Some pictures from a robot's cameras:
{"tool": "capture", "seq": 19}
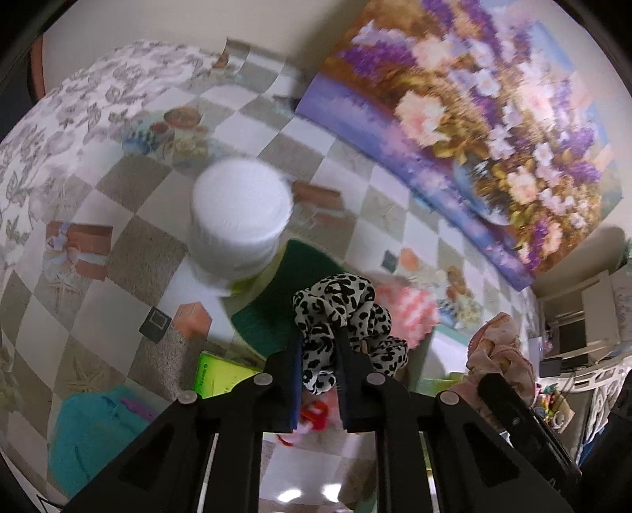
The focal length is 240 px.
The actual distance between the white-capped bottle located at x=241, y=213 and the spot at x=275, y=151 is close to 18.8 cm.
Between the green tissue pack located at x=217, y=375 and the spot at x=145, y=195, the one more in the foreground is the green tissue pack located at x=217, y=375.
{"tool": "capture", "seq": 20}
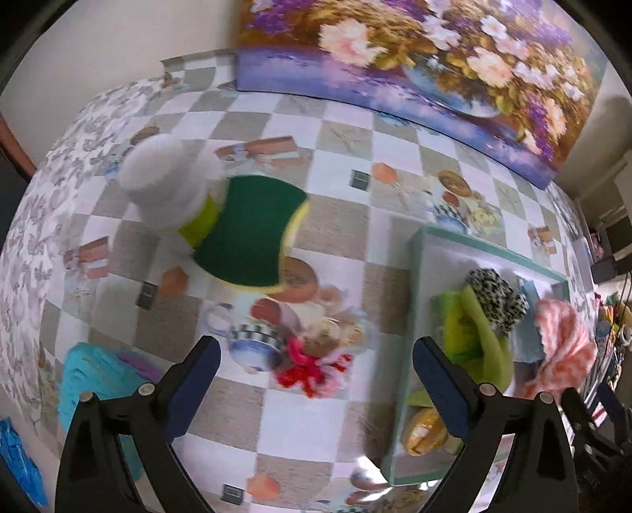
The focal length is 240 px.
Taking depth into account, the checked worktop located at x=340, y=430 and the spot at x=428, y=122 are 40.1 cm apart.
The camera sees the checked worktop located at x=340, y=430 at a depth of 17.0 cm.
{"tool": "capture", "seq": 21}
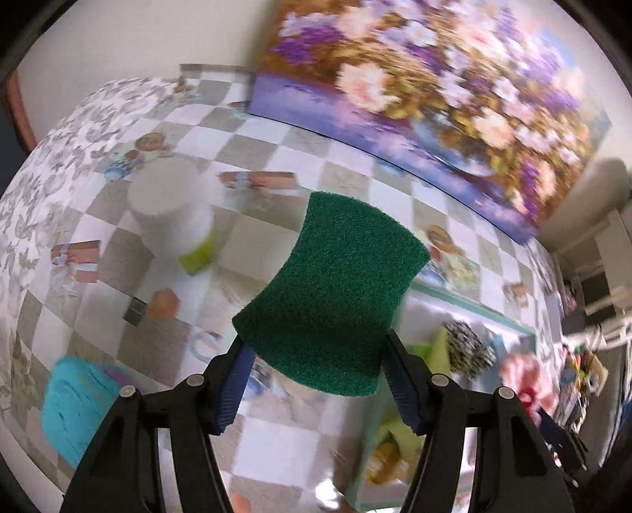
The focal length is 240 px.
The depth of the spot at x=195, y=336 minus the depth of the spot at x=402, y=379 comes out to 10.6 cm.
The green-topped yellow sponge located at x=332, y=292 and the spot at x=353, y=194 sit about 21.0 cm from each other.
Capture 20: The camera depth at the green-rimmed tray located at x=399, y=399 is 17.0 cm.
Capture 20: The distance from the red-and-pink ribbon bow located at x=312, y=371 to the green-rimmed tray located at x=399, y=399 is 7.8 cm.
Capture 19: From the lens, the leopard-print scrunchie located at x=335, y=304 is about 12.4 cm away.
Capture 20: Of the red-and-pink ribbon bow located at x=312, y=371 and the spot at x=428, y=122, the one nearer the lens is the red-and-pink ribbon bow located at x=312, y=371.
